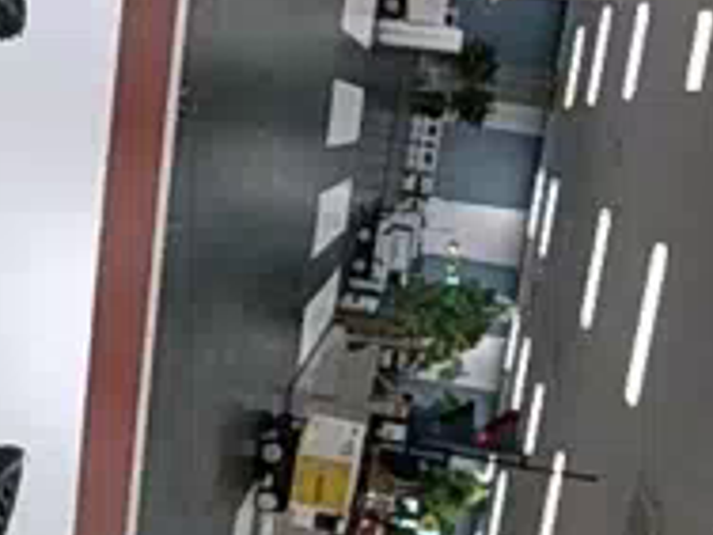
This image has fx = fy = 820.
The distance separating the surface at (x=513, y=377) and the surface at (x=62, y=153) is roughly 10.76 metres.
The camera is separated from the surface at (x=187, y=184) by 3.45 metres.
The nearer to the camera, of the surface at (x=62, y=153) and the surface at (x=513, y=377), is the surface at (x=62, y=153).
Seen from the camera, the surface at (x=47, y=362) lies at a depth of 0.51 metres.
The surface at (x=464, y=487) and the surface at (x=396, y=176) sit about 4.75 metres from each other.
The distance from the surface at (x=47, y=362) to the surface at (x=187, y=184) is 3.01 metres.
